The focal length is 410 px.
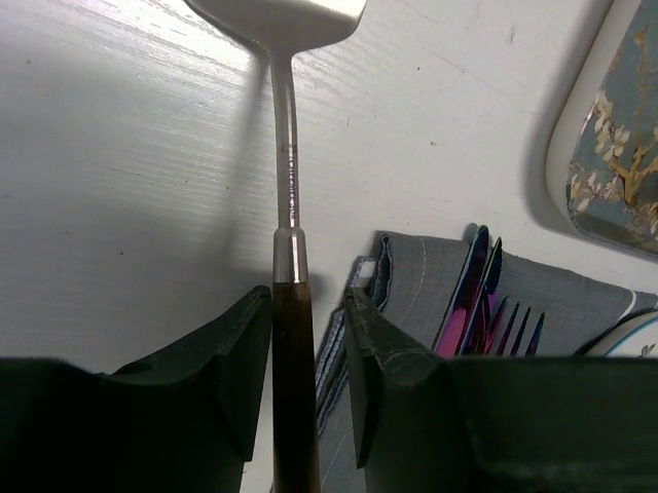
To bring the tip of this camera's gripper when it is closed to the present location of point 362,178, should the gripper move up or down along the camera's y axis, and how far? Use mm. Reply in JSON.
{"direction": "up", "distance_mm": 43}

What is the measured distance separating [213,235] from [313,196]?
3.7 centimetres

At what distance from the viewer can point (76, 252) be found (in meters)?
0.11

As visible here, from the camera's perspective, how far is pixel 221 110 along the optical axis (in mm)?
118

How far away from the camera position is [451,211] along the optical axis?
0.580 ft

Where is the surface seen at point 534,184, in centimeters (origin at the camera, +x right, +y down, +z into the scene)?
(10.4, -3.2, 19.6)

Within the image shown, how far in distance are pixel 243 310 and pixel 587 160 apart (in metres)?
0.19

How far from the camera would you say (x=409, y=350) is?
0.283 ft

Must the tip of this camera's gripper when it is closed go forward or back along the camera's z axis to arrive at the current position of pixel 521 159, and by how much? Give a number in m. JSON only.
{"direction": "forward", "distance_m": 0.036}

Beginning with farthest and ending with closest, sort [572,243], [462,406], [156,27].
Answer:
1. [572,243]
2. [156,27]
3. [462,406]

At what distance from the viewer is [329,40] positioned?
0.12 m

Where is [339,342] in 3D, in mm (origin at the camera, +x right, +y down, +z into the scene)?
(8, 38, 166)

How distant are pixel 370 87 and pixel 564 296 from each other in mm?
185

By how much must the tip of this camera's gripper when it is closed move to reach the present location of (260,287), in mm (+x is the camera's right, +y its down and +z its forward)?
(-16, -4, -6)

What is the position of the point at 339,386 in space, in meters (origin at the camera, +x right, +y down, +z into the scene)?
(0.008, 0.057, 0.169)

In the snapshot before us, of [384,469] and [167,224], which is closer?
[384,469]

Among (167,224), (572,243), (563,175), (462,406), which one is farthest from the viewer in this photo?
(572,243)

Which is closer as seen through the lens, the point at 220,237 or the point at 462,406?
the point at 462,406

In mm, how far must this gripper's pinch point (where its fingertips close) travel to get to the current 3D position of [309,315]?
33

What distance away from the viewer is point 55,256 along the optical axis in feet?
0.37

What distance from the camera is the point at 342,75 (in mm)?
131

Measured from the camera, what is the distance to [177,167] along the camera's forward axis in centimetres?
11.8

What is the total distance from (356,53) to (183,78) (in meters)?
0.06

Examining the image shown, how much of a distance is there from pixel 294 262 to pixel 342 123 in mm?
54

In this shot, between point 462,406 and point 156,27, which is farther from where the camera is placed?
point 156,27

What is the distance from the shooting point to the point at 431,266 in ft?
0.57

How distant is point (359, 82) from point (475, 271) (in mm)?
107
